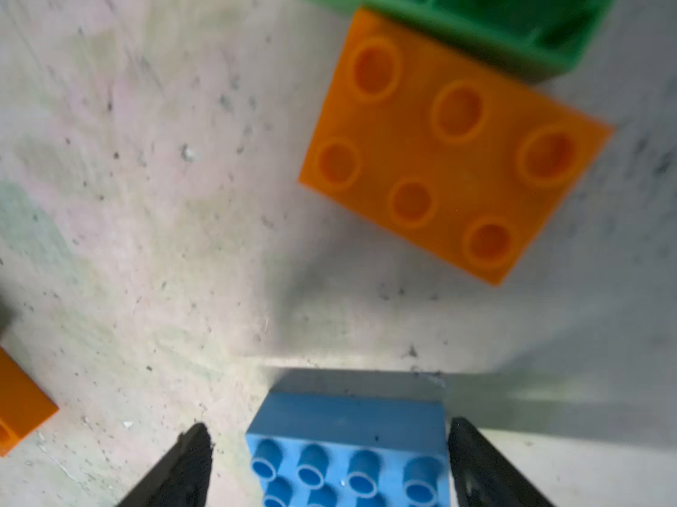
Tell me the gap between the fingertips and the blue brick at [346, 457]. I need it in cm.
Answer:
The blue brick at [346, 457] is 1.0 centimetres away.
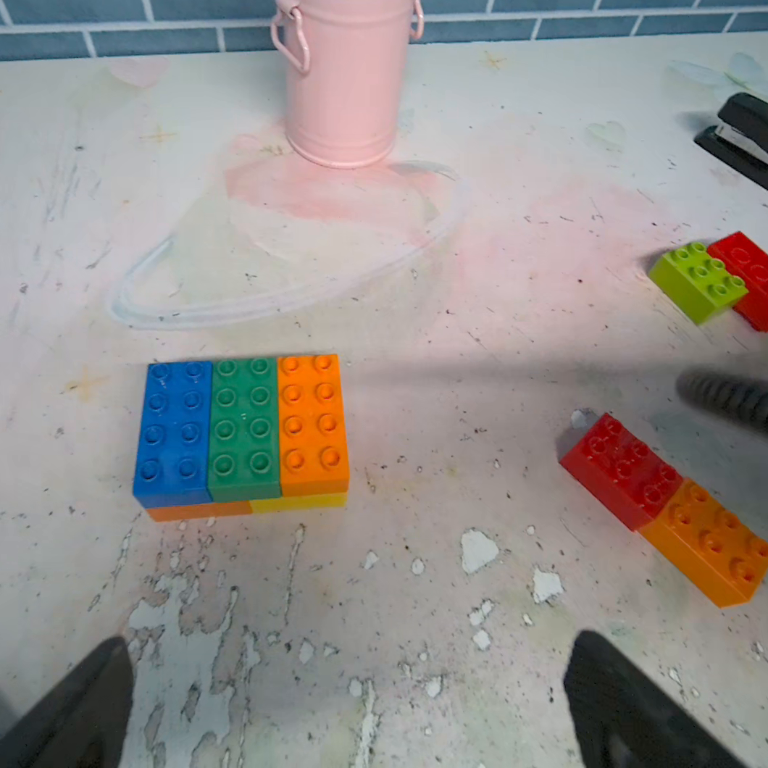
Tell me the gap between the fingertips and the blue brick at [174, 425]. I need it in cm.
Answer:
The blue brick at [174, 425] is 15.8 centimetres away.
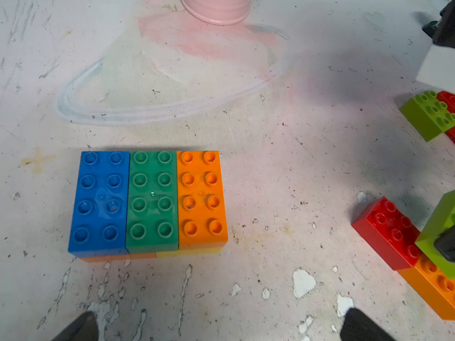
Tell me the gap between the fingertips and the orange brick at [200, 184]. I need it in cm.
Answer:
The orange brick at [200, 184] is 9.1 centimetres away.
